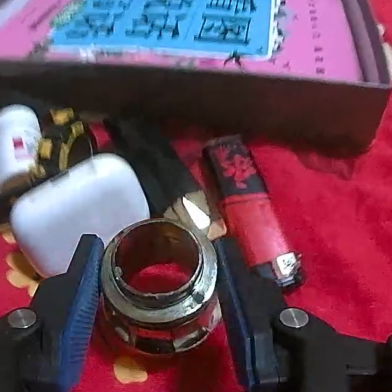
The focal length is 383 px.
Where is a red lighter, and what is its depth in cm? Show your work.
Pixel: (252, 211)
Opposite edges: (225, 225), (271, 204)
Size in pixels = √((271 - 225)² + (225 - 204)²) = 51 px
Physical size ≈ 2.2 cm
Depth = focal length × physical size / size in pixels = 383 × 2.2 / 51 = 16.5 cm
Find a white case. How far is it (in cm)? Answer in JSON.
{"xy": [79, 205], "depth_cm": 15.0}
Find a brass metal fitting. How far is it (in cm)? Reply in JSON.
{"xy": [160, 295], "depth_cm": 10.3}
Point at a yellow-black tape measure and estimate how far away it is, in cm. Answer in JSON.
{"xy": [61, 143], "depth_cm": 16.6}
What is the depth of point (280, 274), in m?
0.139
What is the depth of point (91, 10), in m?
0.304
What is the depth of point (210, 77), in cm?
17.9
